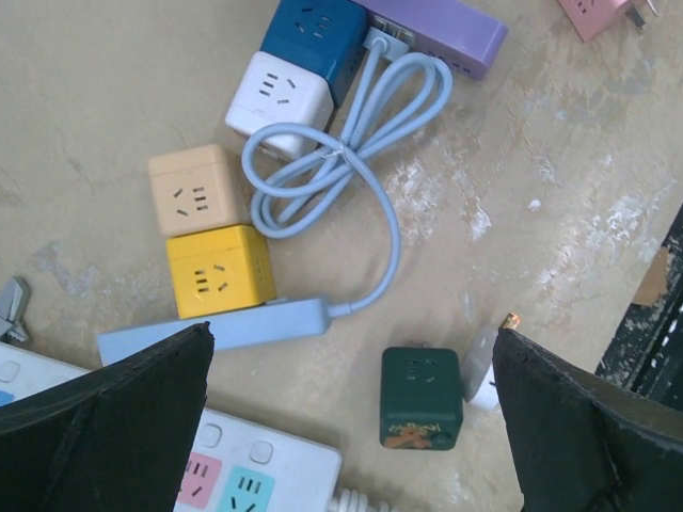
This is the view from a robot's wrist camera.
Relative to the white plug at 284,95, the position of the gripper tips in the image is lower.
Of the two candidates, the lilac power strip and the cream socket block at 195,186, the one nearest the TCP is the cream socket block.
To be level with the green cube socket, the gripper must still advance 4 centimeters.
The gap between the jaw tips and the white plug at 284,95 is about 22 centimeters.
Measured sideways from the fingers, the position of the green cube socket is 4 centimeters right.
